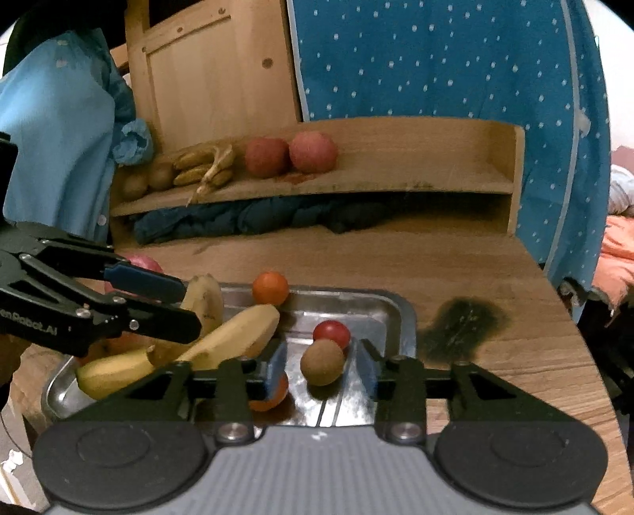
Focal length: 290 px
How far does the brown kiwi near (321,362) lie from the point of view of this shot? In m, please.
Roughly 0.170 m from the viewpoint.
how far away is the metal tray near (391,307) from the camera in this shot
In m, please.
0.221 m from the camera.
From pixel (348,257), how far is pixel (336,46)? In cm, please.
I'd say 32.1 cm.
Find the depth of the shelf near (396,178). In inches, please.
Estimated at 13.3 in.
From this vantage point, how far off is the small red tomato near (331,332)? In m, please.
It's 0.195 m away.
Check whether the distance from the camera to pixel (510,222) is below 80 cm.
yep
